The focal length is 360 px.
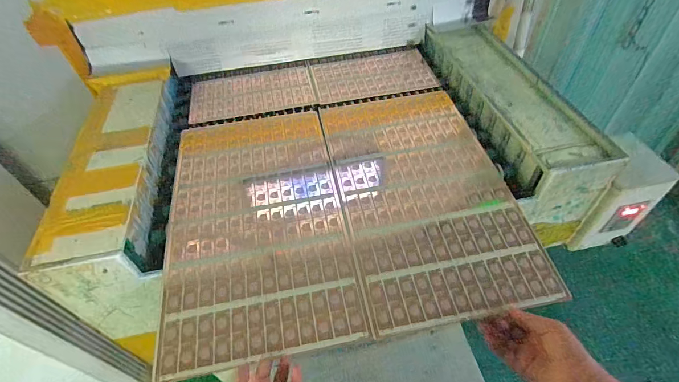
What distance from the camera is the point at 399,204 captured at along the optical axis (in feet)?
2.137

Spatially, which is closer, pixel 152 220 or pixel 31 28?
pixel 152 220

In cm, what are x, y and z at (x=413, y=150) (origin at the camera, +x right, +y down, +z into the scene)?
(15.3, -8.5, 74.1)

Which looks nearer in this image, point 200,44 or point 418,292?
point 418,292

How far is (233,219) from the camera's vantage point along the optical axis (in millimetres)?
639

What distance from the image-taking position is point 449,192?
0.661 metres

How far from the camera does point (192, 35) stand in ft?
2.947

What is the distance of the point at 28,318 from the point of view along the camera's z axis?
0.860 metres

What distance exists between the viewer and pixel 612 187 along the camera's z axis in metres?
0.669

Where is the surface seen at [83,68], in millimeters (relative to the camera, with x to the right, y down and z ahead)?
(-628, -300, 873)

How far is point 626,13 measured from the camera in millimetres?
1196

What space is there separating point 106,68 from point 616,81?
1.706 meters

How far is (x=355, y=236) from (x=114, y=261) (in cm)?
37.7

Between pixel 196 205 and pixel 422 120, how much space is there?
0.514 m

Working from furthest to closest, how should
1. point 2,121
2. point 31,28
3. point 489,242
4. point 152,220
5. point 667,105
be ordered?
point 667,105 > point 2,121 > point 31,28 > point 152,220 > point 489,242

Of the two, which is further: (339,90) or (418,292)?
(339,90)

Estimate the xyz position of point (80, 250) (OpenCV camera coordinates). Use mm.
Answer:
(-390, 89, 536)

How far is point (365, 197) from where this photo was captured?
2.175ft

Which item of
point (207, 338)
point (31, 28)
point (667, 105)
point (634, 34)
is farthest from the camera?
point (667, 105)

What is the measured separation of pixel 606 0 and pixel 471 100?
73.9cm

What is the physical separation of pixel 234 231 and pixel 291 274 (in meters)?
0.133

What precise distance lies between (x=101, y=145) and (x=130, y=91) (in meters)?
0.194

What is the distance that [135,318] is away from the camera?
2.155ft
